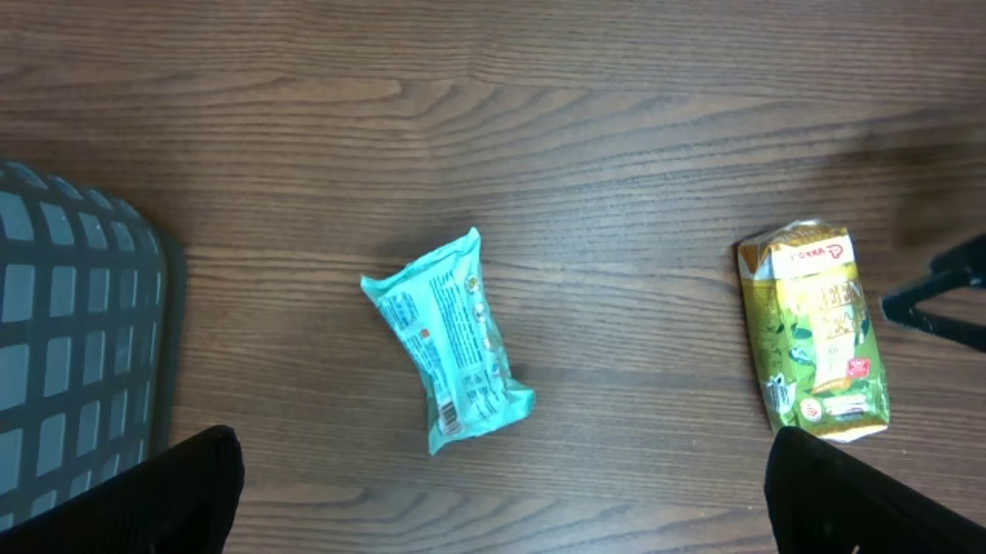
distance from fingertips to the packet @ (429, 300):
225 millimetres.
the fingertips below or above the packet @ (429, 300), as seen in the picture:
Below.
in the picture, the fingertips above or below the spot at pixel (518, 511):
Above.
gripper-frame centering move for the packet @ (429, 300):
Left by 42 millimetres / down by 79 millimetres.
